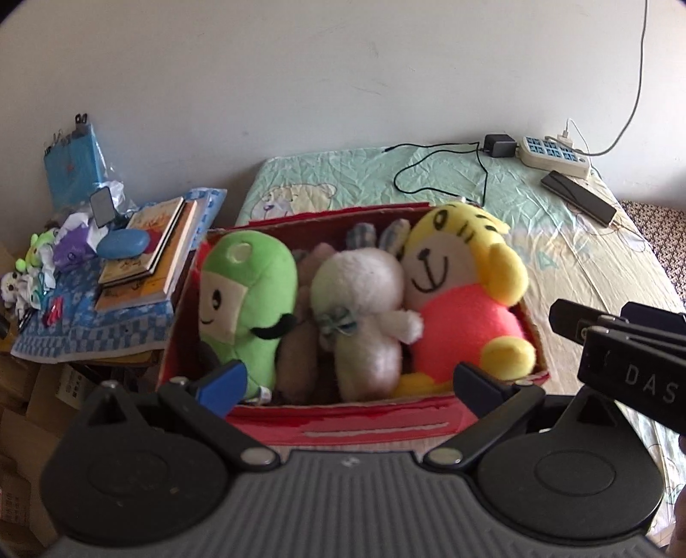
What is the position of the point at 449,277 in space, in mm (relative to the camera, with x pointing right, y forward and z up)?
(74, 238, 6)

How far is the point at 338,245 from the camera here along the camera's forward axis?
0.33 meters

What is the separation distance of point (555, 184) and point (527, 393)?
1.924 feet

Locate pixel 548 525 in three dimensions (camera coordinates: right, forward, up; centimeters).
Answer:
(3.3, 3.5, -4.1)

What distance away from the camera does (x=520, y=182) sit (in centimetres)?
53.6

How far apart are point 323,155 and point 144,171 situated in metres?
0.48

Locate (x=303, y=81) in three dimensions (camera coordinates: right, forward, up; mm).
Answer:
(-100, 539, 405)

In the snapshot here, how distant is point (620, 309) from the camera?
338mm

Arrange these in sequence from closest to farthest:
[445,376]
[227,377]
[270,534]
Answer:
[270,534] < [227,377] < [445,376]

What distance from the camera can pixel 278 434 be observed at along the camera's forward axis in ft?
0.73

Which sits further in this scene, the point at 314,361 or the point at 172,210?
the point at 172,210

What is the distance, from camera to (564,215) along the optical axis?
1.529 ft

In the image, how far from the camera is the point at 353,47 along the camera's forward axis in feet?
1.59

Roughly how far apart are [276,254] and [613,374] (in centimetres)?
20.4

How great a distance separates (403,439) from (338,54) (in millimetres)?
633

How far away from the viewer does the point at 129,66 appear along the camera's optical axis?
0.44 m

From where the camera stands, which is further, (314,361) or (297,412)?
(314,361)

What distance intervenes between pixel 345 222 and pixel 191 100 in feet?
1.75

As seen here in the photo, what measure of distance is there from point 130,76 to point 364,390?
2.541 ft

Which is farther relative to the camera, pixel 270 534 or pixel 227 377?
pixel 227 377

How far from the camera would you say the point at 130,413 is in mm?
66

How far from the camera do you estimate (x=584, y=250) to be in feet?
1.36

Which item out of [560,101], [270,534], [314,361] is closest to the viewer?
[270,534]
